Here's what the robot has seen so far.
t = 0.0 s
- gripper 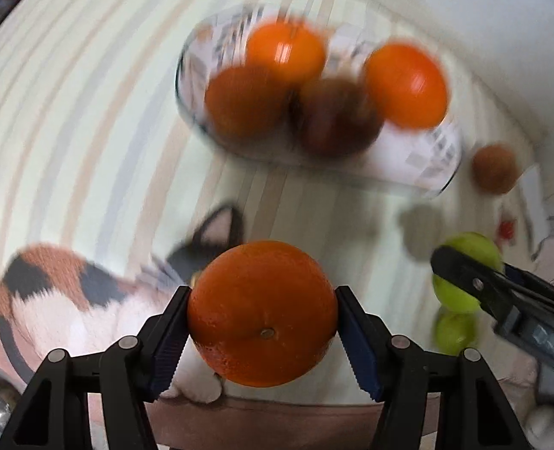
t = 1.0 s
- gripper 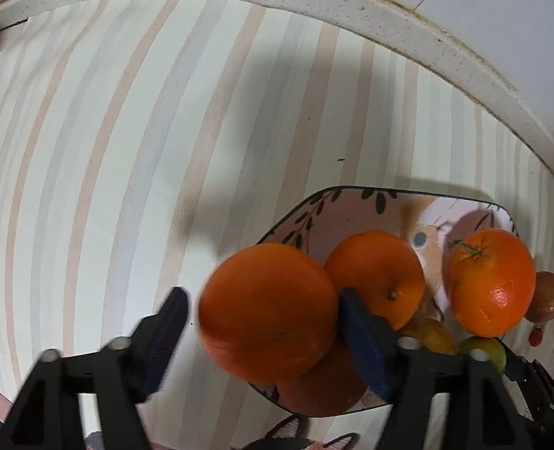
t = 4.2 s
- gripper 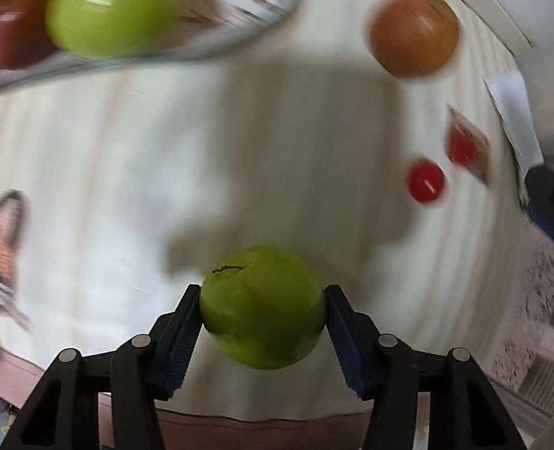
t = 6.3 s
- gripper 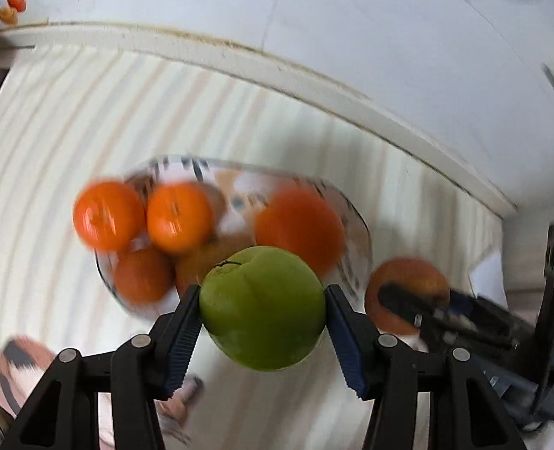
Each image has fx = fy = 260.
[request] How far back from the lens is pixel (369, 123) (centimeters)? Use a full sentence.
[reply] From the lens, pixel (369, 123) is about 32.5 cm away.
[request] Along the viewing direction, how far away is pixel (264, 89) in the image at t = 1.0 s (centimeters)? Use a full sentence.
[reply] The distance from the camera to pixel (264, 89) in the image at t = 1.0 s is 16.9 cm.
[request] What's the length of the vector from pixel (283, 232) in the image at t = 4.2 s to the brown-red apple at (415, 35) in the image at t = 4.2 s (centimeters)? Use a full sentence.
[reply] In the real scene, pixel (283, 232) in the image at t = 4.2 s and the brown-red apple at (415, 35) in the image at t = 4.2 s are separated by 14.3 cm, point to point.
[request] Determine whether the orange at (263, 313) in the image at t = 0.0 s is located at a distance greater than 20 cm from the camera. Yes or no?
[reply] No
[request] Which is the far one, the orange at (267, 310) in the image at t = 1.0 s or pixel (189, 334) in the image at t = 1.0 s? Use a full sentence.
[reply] For the orange at (267, 310) in the image at t = 1.0 s versus pixel (189, 334) in the image at t = 1.0 s, the deeper object is pixel (189, 334) in the image at t = 1.0 s.
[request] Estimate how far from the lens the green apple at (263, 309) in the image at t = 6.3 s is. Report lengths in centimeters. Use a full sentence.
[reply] The range from the camera to the green apple at (263, 309) in the image at t = 6.3 s is 8.4 cm.
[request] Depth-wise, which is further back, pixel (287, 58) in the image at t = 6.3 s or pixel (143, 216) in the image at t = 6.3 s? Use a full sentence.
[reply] Between pixel (143, 216) in the image at t = 6.3 s and pixel (287, 58) in the image at t = 6.3 s, the one that lies farther from the camera is pixel (287, 58) in the image at t = 6.3 s.
